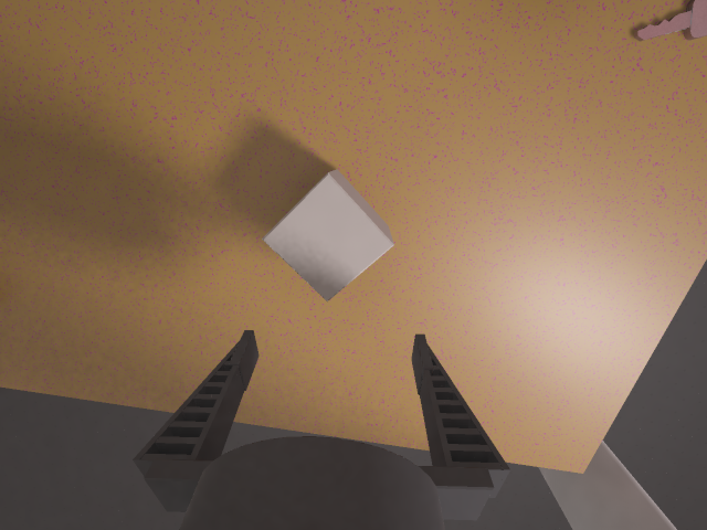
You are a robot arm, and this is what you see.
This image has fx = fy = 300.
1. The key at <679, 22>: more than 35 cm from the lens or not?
no
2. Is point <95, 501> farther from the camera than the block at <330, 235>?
yes
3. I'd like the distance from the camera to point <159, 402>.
The depth is 24.6 cm.
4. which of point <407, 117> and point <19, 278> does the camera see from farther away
I'd go with point <19, 278>.
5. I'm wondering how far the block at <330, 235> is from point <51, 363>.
It comes to 26.3 cm.
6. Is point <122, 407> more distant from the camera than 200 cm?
no
